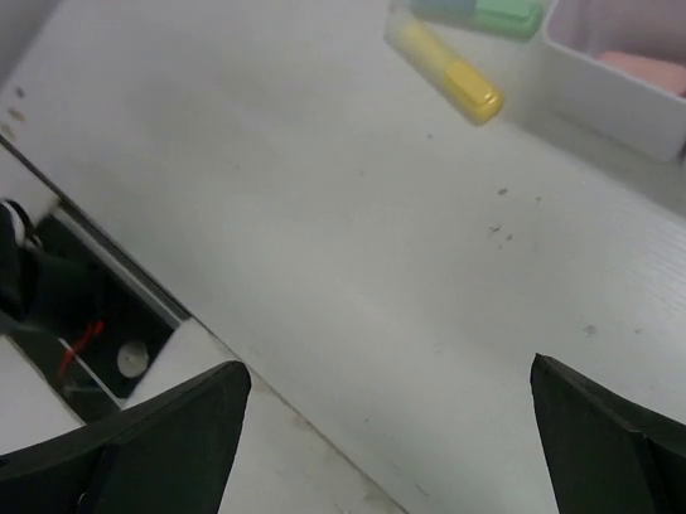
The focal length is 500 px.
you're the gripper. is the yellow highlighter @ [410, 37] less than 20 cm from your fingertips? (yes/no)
No
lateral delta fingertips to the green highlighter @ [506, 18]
Right: 7.6 cm
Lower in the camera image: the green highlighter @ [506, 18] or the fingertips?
The fingertips
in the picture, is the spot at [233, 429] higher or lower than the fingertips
Lower
